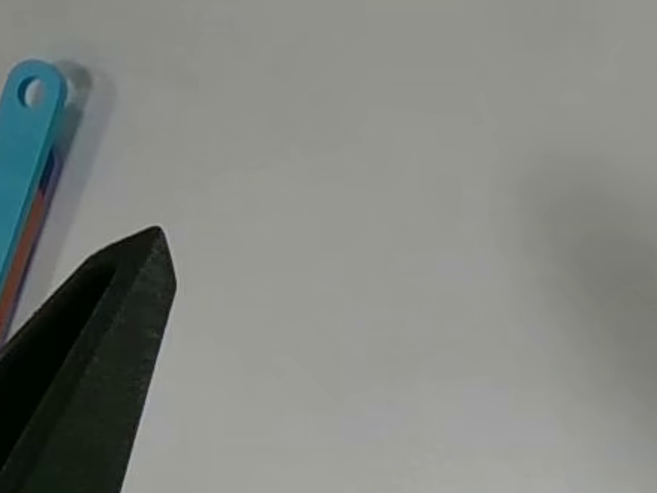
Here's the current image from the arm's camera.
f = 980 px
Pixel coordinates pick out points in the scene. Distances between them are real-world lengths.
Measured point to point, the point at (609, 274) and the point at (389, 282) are 60 millimeters apart.
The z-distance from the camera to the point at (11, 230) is 304 millimeters.
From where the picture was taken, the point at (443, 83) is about 270 millimeters away.
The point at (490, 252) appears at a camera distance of 258 millimeters.
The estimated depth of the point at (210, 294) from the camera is 288 millimeters.
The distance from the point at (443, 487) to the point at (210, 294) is 88 millimeters.
